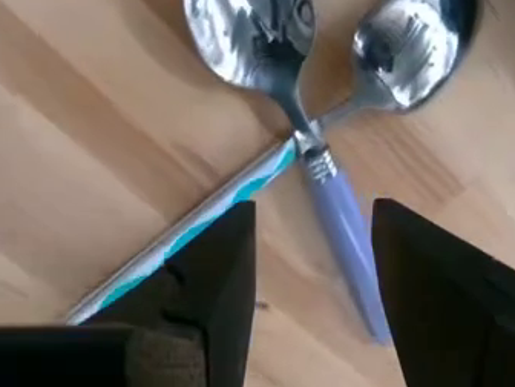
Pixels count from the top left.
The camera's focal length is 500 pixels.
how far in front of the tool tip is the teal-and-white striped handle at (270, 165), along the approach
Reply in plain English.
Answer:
About 2 inches.
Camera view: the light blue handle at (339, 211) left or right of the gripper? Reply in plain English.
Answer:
Easy: right.
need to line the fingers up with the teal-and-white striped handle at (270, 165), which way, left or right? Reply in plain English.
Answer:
My answer: left.
